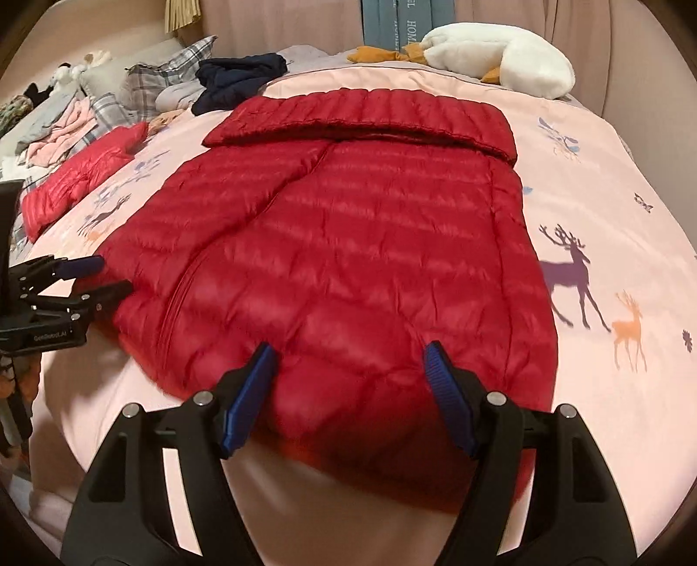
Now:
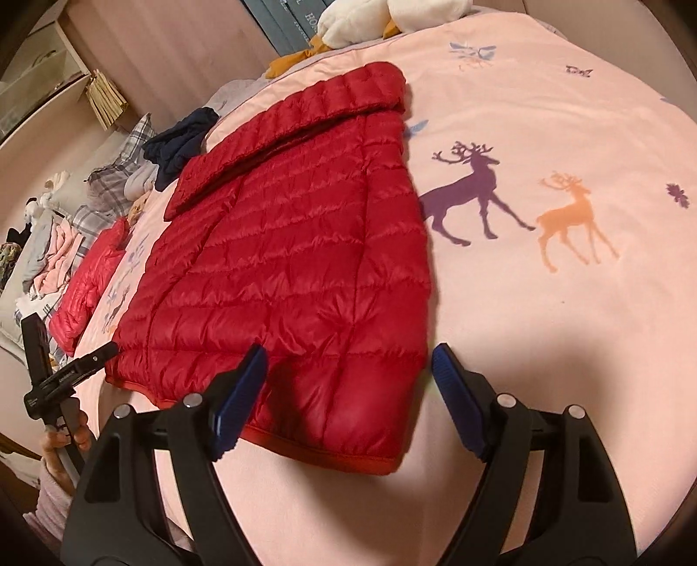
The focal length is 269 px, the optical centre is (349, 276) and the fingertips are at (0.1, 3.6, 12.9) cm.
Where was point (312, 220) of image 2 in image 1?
[446, 238]
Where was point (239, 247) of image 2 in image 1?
[343, 224]
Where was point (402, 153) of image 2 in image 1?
[522, 212]
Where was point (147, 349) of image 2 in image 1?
[170, 303]
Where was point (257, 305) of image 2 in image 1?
[383, 315]
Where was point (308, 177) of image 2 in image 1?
[432, 187]
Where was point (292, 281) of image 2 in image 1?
[436, 304]
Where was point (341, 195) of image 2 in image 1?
[474, 226]
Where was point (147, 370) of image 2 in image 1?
[157, 332]
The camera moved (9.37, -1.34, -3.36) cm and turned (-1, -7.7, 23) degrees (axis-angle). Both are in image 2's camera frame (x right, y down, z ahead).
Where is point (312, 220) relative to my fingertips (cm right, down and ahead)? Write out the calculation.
Same point in image 1: (446, 238)
Lens distortion: small
With the camera's turn undone = (446, 238) rotated by (1, 7.7, -23) degrees = (463, 187)
Disparity in x = 463 - 312 = 151 px
Pixels from centre = 463 - 349 = 114 px
Depth = (focal length × move right - pixels from centre × move ahead) / disparity = (269 × 9.37 - 114 × (-3.36)) / 151 = (2520.53 - (-383.04)) / 151 = 2903.57 / 151 = 19.2 cm
Right of the camera = (x - centre x) × depth / focal length = (312 - 349) × 19.2 / 269 = -2.6 cm
Down from the camera = (y - centre y) × depth / focal length = (220 - 276) × 19.2 / 269 = -4.0 cm
Offset = (right, down, depth) - fingertips = (-2.6, -4.0, 19.2) - (0.1, 3.6, 12.9) = (-2.7, -7.6, 6.3) cm
Would the fingertips close on that exact spot? no
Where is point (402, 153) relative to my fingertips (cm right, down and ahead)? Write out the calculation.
Same point in image 1: (522, 212)
Lens distortion: too large to triangulate
Estimated depth ≈ 20.6 cm
Right of the camera ≈ 4.5 cm
Down from the camera ≈ -10.4 cm
Offset = (right, down, depth) - fingertips = (4.5, -10.4, 20.6) - (0.1, 3.6, 12.9) = (4.4, -14.0, 7.7) cm
Would the fingertips close on that exact spot? no
